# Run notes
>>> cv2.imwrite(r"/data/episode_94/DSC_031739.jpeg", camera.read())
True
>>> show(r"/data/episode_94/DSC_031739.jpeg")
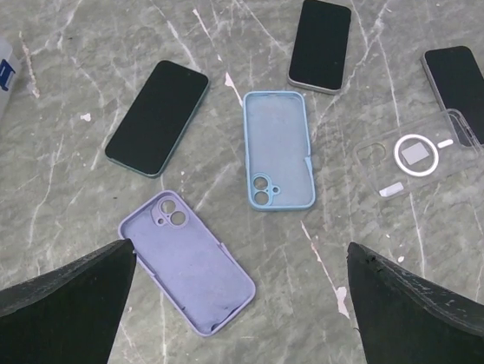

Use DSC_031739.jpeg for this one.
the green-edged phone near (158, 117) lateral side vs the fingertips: Left.
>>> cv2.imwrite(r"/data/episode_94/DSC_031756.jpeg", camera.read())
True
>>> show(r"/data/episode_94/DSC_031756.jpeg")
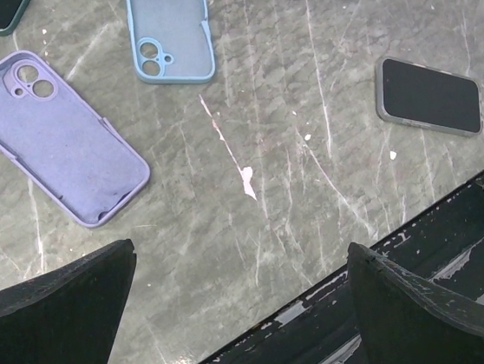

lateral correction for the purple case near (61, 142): 15.9cm left.
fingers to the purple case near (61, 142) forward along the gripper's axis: 15.8cm.
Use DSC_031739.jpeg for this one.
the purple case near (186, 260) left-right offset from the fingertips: 6.6cm left.
